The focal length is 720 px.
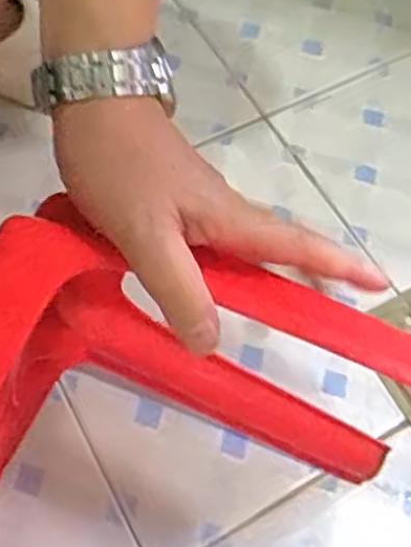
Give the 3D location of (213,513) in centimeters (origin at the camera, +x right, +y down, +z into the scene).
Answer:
(0.3, 17.7, 58.4)

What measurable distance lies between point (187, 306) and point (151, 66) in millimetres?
107

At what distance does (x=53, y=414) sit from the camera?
1.906ft

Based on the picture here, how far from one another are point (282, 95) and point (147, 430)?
372 mm

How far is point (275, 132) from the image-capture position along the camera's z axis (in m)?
0.732

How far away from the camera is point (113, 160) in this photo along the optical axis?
0.982ft

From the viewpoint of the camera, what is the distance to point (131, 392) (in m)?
0.594

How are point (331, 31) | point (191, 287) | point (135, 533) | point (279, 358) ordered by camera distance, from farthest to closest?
1. point (331, 31)
2. point (279, 358)
3. point (135, 533)
4. point (191, 287)

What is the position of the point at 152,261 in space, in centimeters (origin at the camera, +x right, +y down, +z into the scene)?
(-2.2, -0.6, 30.2)

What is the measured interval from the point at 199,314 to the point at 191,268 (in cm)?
1.9

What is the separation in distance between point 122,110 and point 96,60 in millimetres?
24

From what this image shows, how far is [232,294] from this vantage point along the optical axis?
322 millimetres

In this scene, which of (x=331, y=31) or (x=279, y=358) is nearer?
(x=279, y=358)

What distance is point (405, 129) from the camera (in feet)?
2.494

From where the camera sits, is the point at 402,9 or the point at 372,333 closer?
the point at 372,333

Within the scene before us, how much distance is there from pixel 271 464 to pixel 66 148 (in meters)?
0.373

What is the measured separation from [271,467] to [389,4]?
531 mm

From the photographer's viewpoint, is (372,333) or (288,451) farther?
(288,451)

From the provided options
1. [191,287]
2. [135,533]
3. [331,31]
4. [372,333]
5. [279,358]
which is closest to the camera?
[191,287]

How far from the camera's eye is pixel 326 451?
59.0 cm

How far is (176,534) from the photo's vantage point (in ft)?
1.880

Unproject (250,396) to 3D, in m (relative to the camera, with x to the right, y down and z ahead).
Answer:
(0.032, 0.091, 0.579)

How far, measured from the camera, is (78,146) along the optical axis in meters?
0.300
